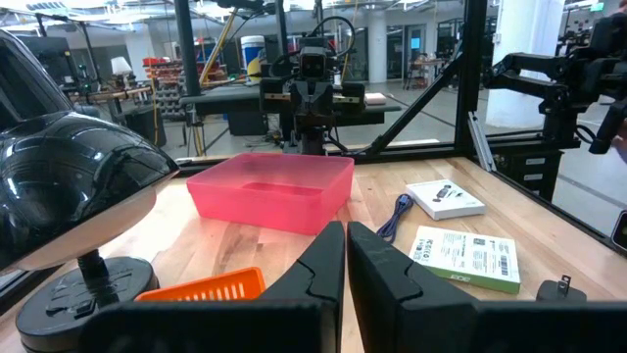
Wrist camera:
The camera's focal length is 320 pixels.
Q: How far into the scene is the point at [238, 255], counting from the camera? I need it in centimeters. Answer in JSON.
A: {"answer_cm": 44.3}
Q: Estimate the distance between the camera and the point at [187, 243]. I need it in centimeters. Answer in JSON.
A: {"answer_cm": 48.0}
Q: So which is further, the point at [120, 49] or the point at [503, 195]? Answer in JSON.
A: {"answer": "point at [120, 49]"}
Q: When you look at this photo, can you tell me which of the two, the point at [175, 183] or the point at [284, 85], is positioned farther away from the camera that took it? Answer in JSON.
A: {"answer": "point at [175, 183]"}
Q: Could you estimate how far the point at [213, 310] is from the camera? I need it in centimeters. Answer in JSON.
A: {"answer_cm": 3.5}
